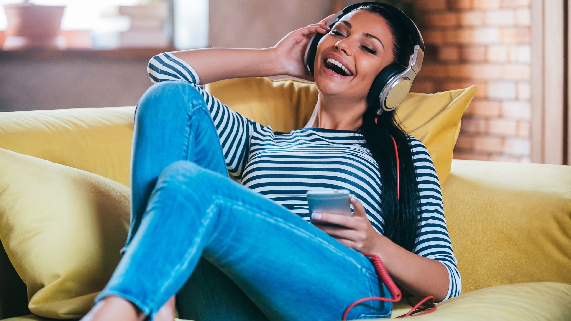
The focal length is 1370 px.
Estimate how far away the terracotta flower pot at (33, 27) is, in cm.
338.1
